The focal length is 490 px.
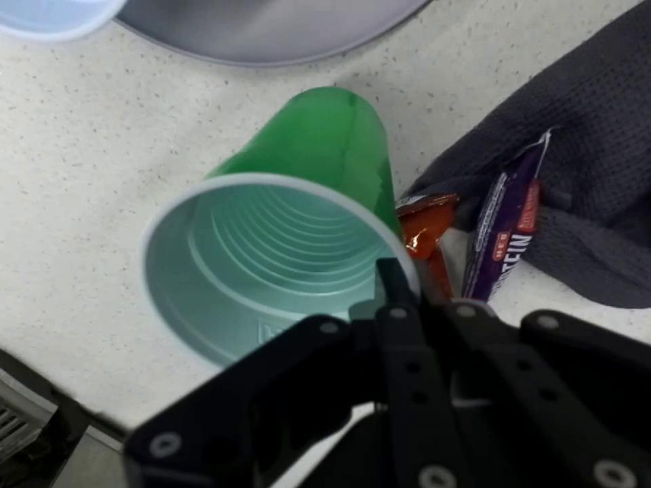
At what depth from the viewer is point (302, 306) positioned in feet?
0.689

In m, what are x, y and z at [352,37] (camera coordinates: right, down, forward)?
(0.014, -0.110, 0.263)

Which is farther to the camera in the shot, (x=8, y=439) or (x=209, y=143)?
(x=8, y=439)

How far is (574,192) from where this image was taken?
12.53 inches

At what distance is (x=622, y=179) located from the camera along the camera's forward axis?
0.958 feet

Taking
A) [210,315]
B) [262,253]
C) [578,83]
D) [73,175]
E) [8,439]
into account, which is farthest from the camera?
[8,439]

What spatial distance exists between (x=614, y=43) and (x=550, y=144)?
0.063 m

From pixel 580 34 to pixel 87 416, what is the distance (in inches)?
21.71

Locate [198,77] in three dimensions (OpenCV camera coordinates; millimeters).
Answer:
(-77, -101, 296)

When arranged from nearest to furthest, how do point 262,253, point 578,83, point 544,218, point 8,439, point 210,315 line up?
point 210,315, point 262,253, point 578,83, point 544,218, point 8,439

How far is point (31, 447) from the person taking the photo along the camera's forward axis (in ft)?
1.609

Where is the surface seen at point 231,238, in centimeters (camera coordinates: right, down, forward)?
(-4.0, -0.2, 20.8)

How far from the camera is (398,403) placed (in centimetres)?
8.6

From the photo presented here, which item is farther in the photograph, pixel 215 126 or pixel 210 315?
pixel 215 126

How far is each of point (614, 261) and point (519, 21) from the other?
0.482 feet

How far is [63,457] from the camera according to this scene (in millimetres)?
502

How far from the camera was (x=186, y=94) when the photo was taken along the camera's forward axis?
303 millimetres

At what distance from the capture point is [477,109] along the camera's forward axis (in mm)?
296

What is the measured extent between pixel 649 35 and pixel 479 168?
0.109 m

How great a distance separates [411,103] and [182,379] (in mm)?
344

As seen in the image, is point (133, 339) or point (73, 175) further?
point (133, 339)

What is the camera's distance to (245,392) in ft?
0.316

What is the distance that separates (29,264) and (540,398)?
16.60 inches
